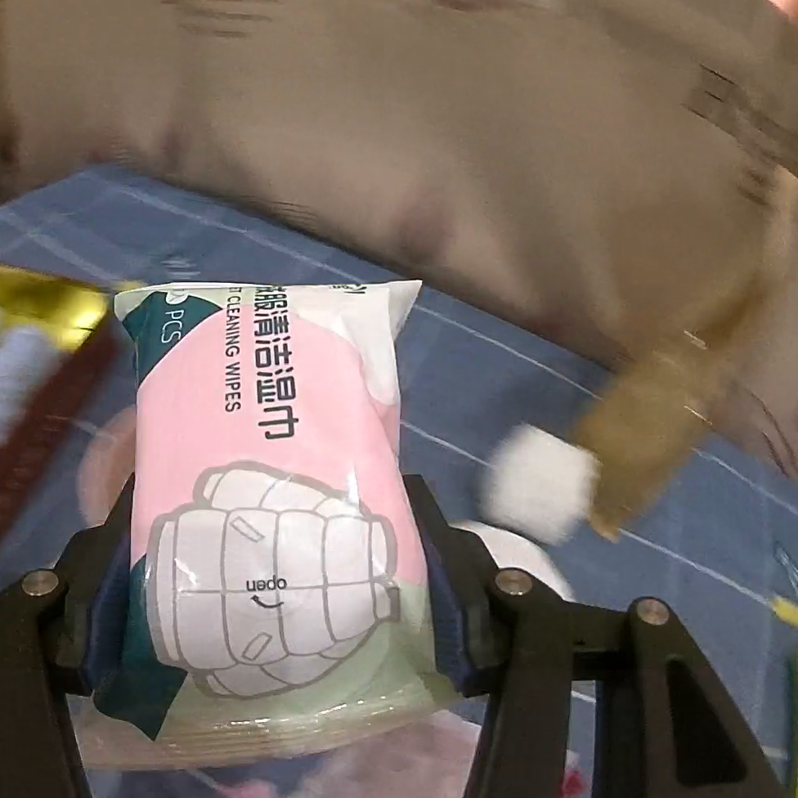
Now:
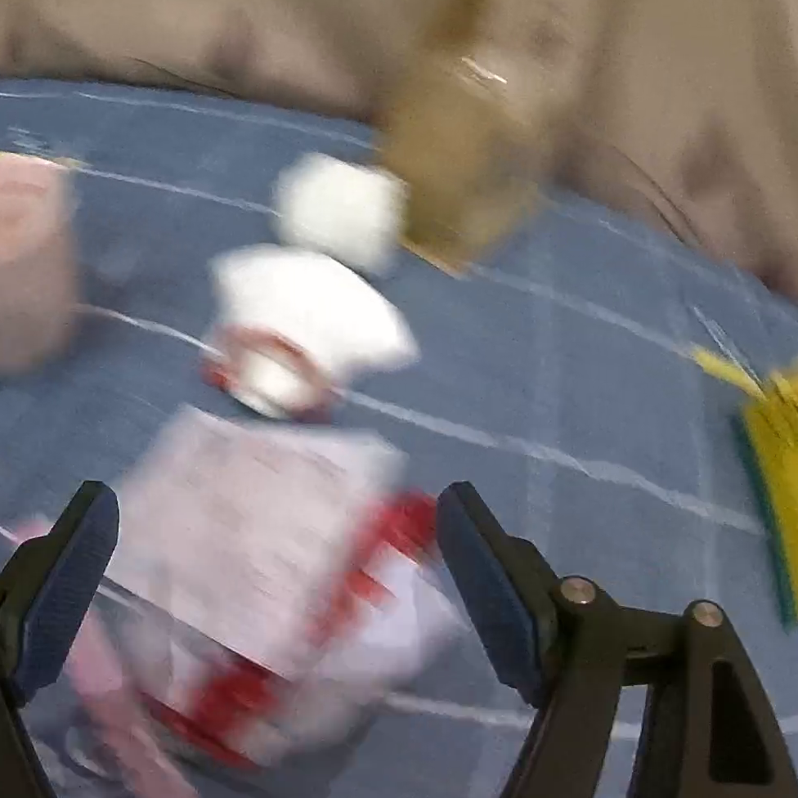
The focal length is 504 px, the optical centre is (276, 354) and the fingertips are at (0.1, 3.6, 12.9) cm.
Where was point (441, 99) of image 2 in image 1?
[647, 378]
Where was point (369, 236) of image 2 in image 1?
[560, 517]
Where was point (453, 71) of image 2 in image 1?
[664, 352]
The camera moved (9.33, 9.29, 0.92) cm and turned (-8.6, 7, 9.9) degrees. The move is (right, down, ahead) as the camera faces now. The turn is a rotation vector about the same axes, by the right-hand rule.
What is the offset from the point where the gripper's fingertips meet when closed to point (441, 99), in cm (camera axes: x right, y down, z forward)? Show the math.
Same point in image 1: (647, 378)
Lens distortion: too large to triangulate
Depth by eye ≈ 23.7 cm
Right of the camera ≈ 8.9 cm
Down from the camera ≈ -13.8 cm
From the fingertips = (right, down, depth) − fingertips = (8.9, -13.8, 23.7) − (0.1, 3.6, 12.9) = (8.8, -17.4, 10.8) cm
Between the fingers? no
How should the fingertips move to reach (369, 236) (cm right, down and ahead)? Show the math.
Same point in image 1: (560, 517)
Lens distortion: too large to triangulate
Depth by eye ≈ 26.7 cm
Right of the camera ≈ 5.1 cm
Down from the camera ≈ -6.5 cm
From the fingertips = (right, down, depth) − fingertips = (5.1, -6.5, 26.7) − (0.1, 3.6, 12.9) = (5.0, -10.1, 13.8) cm
Between the fingers? no
